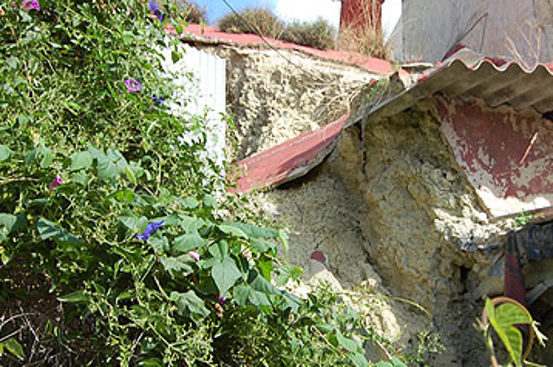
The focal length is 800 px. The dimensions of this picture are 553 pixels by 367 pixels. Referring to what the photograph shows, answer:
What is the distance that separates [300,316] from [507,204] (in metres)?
2.40

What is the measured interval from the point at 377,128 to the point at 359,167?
27cm

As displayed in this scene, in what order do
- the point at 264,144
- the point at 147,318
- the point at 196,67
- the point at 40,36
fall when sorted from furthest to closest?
the point at 264,144 → the point at 196,67 → the point at 40,36 → the point at 147,318

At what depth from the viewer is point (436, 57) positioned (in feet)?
37.5

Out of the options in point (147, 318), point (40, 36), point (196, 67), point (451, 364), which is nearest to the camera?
point (147, 318)

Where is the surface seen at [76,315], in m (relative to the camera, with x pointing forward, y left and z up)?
(2.25, 0.54, -0.36)

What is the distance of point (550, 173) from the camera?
179 inches

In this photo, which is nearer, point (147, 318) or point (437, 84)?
point (147, 318)

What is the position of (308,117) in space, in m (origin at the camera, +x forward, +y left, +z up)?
(7.98, -0.32, 0.65)

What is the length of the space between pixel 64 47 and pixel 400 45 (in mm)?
10117

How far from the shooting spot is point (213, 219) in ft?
7.57

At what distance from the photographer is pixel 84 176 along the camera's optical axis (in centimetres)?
211

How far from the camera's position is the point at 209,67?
19.7 feet

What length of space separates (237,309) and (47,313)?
1.68 ft

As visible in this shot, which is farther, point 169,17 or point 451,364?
point 451,364

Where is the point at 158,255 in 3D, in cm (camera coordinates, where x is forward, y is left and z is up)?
(211, 30, -19)

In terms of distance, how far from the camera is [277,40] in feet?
28.4

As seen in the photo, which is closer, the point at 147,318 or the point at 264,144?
the point at 147,318

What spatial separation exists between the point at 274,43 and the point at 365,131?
4.06m

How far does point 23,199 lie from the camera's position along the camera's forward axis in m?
2.14

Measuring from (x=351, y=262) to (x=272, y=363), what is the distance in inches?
94.7

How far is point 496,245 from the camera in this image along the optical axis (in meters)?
4.07

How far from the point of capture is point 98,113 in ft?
9.13
